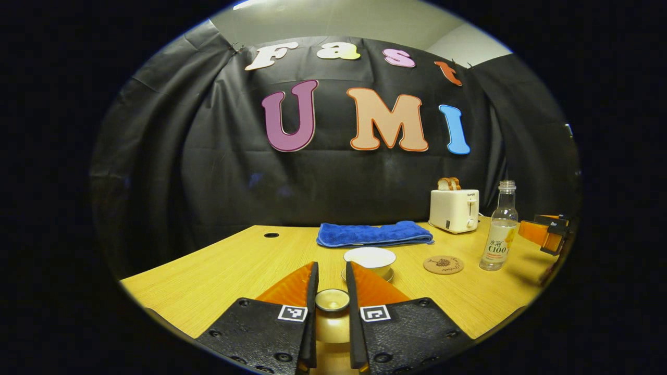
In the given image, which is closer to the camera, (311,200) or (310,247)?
(310,247)

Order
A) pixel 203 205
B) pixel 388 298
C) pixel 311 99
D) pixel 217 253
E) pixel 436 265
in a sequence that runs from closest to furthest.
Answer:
pixel 388 298
pixel 436 265
pixel 217 253
pixel 311 99
pixel 203 205

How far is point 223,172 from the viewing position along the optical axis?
616 millimetres

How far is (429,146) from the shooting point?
0.61 meters

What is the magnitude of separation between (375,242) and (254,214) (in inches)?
20.38

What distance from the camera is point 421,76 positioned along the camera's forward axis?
59.4cm

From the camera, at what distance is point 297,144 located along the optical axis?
591 mm

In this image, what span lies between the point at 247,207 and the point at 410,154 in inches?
28.79

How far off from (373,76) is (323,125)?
39.7 centimetres

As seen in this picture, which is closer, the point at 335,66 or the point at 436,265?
the point at 436,265

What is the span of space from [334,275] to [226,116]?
0.83 m

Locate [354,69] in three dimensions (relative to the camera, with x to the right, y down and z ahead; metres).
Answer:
(0.104, -0.672, 0.600)

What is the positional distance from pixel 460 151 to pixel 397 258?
0.66m

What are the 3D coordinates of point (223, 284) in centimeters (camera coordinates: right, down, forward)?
(-18.9, 18.3, 19.7)

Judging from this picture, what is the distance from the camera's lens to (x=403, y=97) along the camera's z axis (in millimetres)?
599

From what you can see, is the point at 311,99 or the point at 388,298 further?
the point at 311,99

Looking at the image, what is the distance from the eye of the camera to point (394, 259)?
230mm

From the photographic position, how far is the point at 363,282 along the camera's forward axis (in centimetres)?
10.7

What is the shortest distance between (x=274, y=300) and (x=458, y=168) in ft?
2.74

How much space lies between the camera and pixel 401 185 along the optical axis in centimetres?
62.5

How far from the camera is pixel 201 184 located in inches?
21.73

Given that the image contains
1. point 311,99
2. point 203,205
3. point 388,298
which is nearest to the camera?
point 388,298

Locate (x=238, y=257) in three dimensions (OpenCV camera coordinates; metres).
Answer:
(-0.227, 0.181, 0.329)
